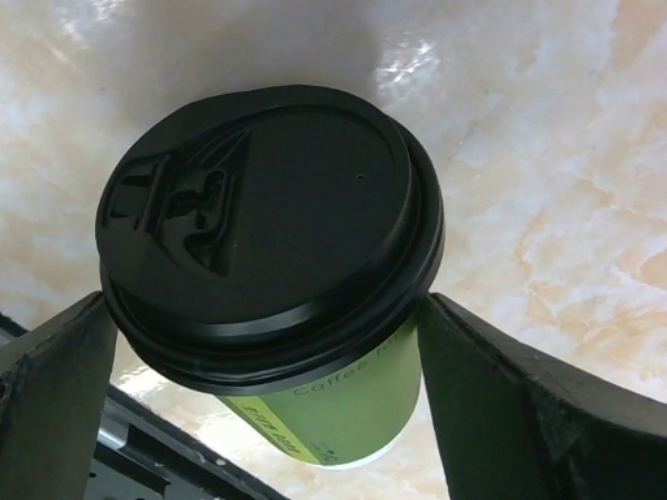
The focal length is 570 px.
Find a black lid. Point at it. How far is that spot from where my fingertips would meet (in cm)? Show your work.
Where the fingertips would meet: pixel (265, 306), depth: about 14.9 cm
Black lid: pixel (270, 223), depth: about 13.0 cm
Forward = object depth - fingertip depth = 13.0 - 14.9 = -1.9 cm
Right of the fingertips: about 0.1 cm
Down from the fingertips: about -2.2 cm
Straight-line distance = sqrt(forward^2 + right^2 + down^2) = sqrt((-1.9)^2 + 0.1^2 + (-2.2)^2) = 2.9 cm
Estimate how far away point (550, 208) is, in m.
0.202
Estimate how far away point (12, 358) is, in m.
0.097
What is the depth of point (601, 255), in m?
0.218
